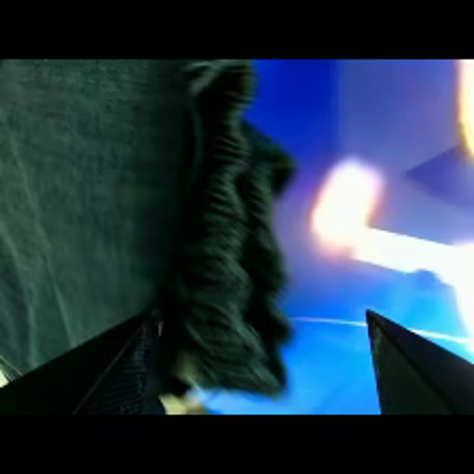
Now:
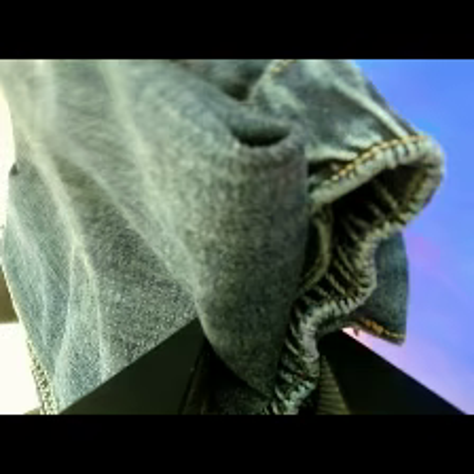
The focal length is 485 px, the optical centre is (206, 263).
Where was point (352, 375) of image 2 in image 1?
on the gripper
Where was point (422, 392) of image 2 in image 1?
on the gripper
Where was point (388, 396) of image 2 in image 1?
on the gripper
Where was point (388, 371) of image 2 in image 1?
on the gripper
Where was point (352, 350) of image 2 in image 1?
on the gripper
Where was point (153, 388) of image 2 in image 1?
on the gripper
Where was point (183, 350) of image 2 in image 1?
on the gripper
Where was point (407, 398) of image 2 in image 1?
on the gripper
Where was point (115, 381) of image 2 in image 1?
on the gripper
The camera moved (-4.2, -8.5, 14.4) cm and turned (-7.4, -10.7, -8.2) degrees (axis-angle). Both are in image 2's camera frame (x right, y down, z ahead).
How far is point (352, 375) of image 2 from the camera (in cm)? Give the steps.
Same point in image 1: it moves with the camera, so can't triangulate
Estimated depth ≈ 11.5 cm
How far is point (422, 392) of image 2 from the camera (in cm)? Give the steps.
Same point in image 1: it moves with the camera, so can't triangulate
Estimated depth ≈ 10.6 cm
